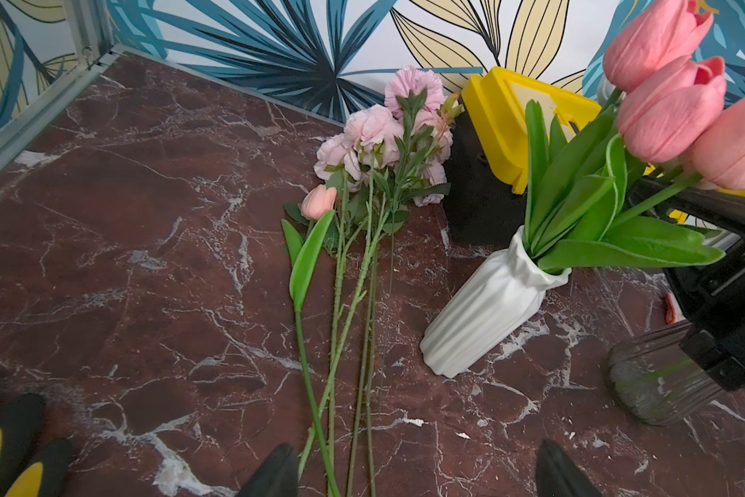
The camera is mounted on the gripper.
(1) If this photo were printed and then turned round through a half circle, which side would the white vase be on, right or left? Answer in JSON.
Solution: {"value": "left"}
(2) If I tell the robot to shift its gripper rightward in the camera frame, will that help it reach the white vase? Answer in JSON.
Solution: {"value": "yes"}
